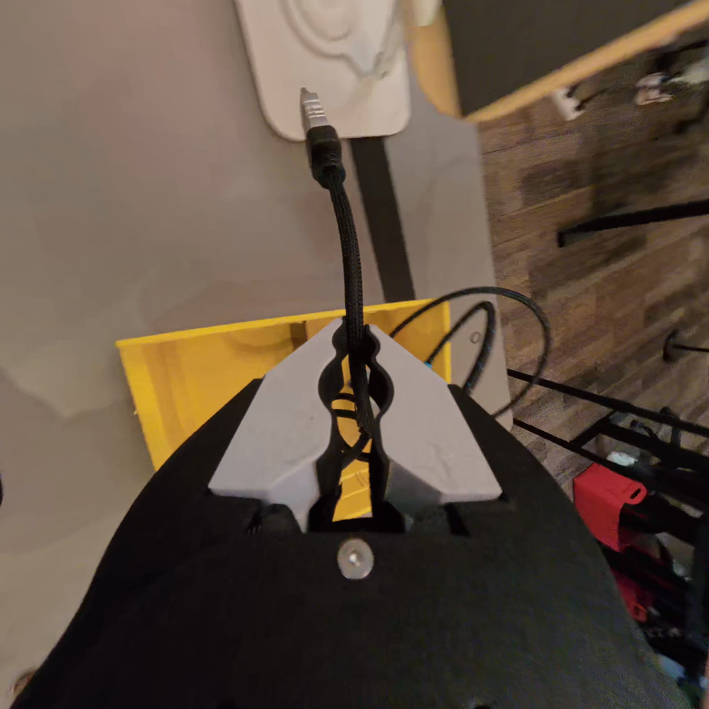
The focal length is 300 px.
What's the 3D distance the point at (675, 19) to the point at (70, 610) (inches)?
25.6
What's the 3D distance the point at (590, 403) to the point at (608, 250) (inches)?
36.6
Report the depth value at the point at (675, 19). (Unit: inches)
5.9
